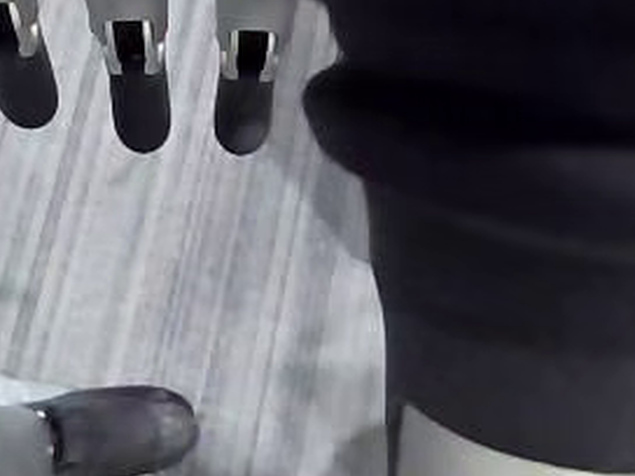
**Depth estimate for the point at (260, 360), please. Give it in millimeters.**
562mm from the camera.

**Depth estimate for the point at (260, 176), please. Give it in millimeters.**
599mm from the camera.

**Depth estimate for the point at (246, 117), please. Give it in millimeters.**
177mm from the camera.

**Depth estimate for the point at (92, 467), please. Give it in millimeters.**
490mm from the camera.

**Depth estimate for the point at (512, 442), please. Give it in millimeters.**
87mm from the camera.

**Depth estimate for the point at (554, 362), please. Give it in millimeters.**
79mm from the camera.

